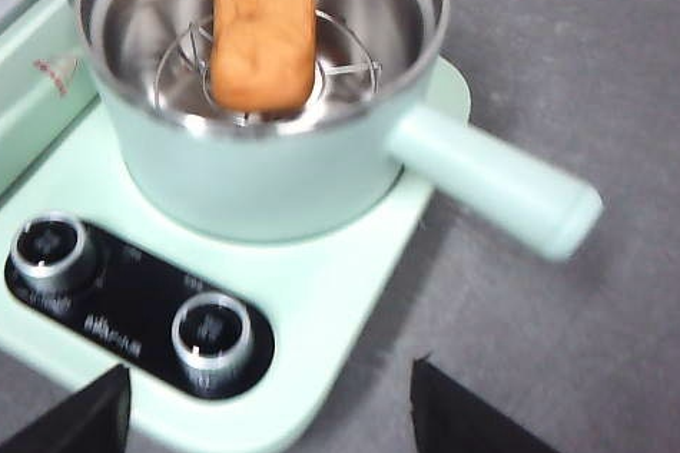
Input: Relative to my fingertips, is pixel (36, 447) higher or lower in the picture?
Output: Lower.
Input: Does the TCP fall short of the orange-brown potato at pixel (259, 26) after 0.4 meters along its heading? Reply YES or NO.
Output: NO.
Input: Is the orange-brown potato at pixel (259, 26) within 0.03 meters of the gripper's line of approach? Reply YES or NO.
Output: NO.
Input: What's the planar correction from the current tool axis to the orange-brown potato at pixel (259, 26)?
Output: Left 0.004 meters, up 0.053 meters.
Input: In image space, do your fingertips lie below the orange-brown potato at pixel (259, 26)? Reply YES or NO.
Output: YES.
